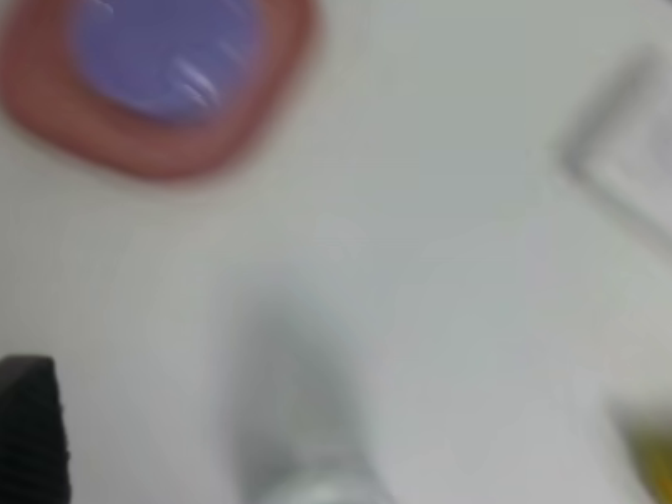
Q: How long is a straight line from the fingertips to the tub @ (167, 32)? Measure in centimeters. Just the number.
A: 36.8
